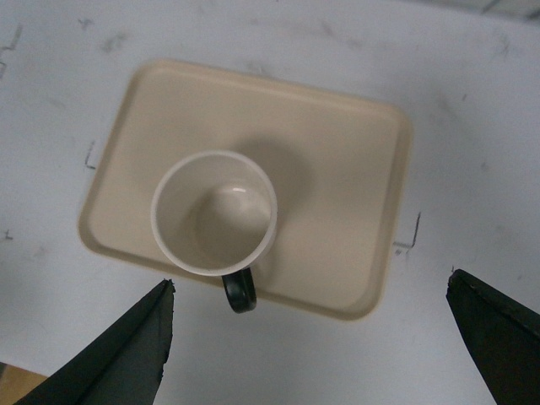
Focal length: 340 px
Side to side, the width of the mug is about 9.3 centimetres.
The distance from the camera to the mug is 33.8 centimetres.
